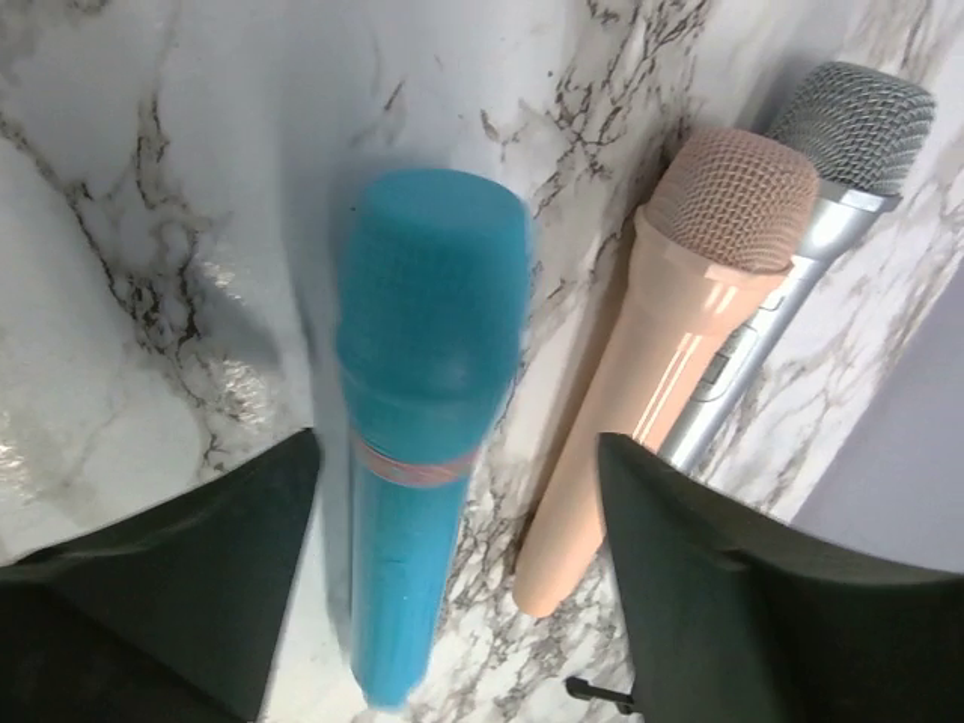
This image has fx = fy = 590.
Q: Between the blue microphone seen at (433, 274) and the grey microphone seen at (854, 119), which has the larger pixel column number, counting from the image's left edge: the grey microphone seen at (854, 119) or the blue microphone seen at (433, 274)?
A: the grey microphone
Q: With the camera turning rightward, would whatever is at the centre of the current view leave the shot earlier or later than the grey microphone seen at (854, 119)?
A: earlier
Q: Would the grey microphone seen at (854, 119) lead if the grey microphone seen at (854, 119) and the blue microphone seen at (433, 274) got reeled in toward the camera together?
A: no
